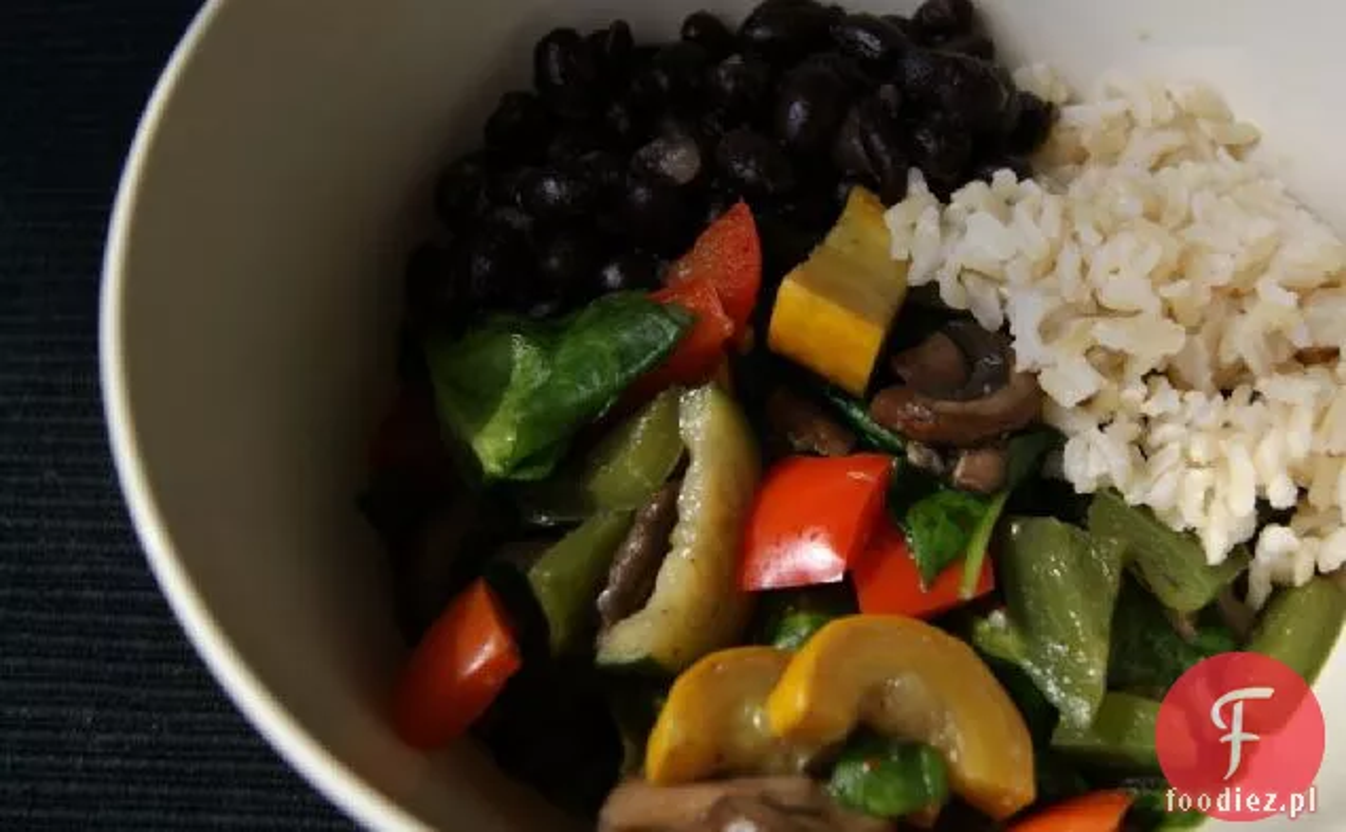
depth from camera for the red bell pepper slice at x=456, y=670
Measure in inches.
roughly 11.9 inches
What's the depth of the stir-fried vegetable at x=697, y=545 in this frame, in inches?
roughly 12.1 inches
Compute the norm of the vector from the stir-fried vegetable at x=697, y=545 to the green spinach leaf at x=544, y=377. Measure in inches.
roughly 1.5 inches
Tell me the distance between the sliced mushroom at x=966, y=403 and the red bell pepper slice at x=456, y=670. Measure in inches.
roughly 3.4 inches
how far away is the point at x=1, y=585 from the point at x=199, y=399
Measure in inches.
roughly 3.5 inches
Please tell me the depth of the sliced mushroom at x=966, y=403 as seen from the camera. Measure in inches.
roughly 12.5 inches
